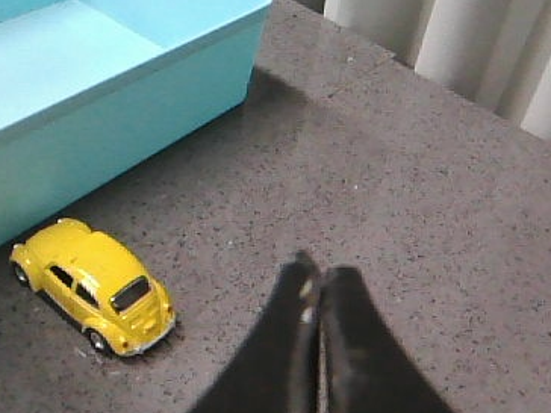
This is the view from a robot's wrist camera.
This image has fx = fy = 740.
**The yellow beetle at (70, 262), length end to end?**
3.9 in

